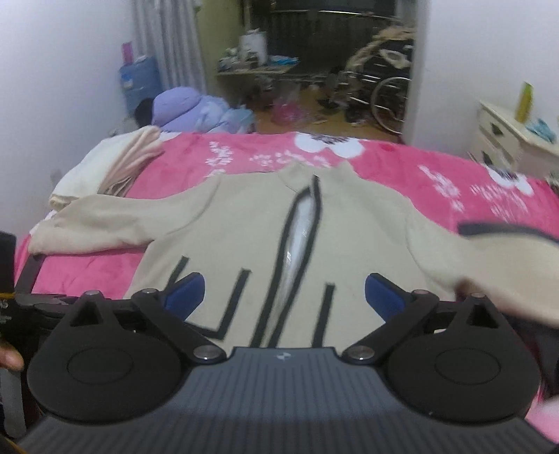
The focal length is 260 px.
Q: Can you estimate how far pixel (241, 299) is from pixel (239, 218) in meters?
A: Approx. 0.172 m.
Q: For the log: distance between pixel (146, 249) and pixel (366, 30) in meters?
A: Approx. 3.224 m.
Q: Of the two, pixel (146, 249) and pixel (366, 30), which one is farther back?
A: Pixel (366, 30).
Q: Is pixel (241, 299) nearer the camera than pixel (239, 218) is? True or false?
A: True.
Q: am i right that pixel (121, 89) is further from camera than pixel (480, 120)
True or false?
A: True.
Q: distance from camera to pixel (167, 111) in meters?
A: Approx. 1.032 m.
